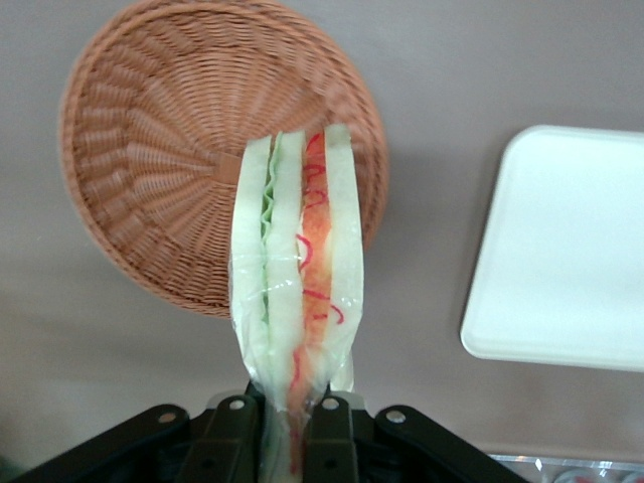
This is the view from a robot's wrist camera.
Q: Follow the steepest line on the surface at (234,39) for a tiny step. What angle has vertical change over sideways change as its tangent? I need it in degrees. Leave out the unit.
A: 62
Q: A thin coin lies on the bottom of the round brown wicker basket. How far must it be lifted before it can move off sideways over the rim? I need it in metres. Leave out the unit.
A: 0.047
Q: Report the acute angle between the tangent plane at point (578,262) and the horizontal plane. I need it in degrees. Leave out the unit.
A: 0
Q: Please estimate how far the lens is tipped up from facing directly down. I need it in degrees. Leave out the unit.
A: 22
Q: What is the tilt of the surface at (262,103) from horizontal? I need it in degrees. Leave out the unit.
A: 0
